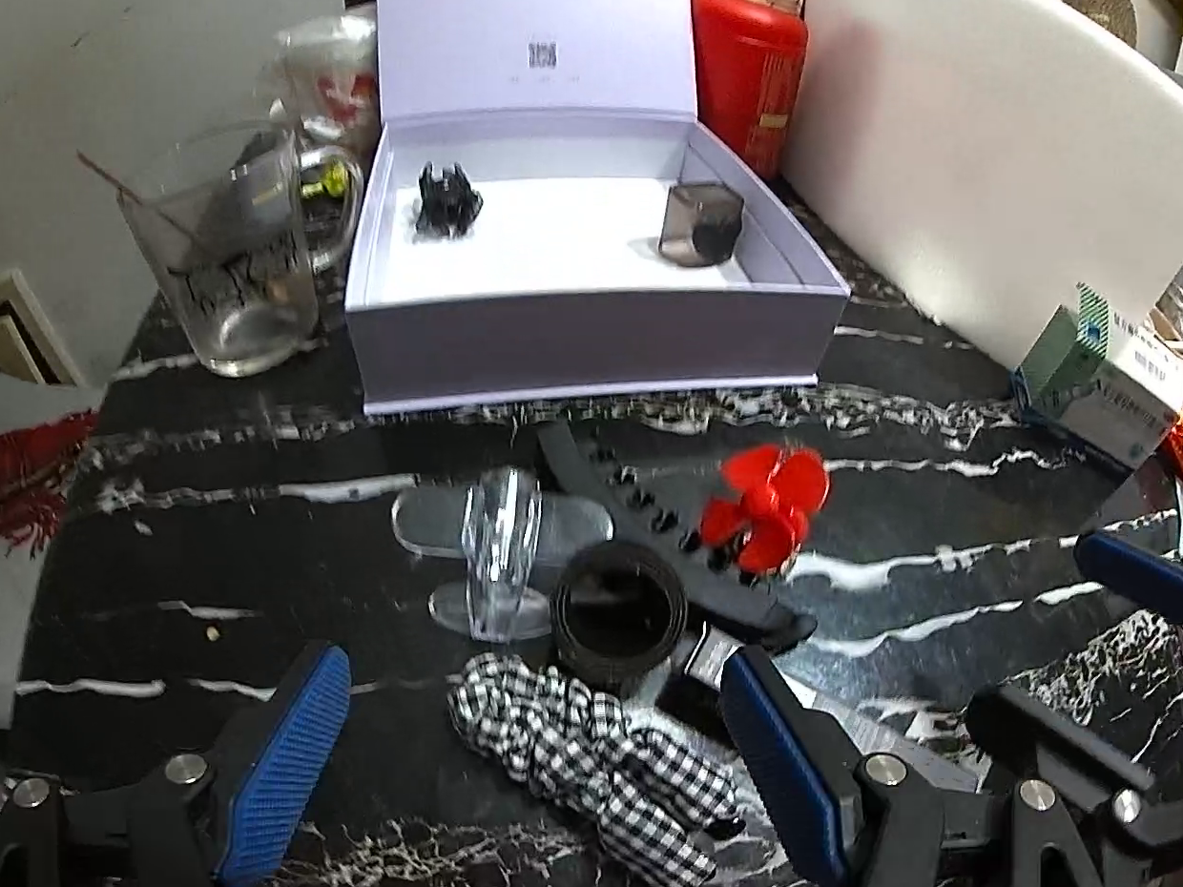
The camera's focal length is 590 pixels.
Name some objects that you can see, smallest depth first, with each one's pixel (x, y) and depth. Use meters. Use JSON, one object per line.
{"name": "black tape roll", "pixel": [618, 609], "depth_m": 0.178}
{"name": "glass mug", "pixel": [217, 218], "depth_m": 0.196}
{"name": "black claw clip", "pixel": [449, 204], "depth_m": 0.328}

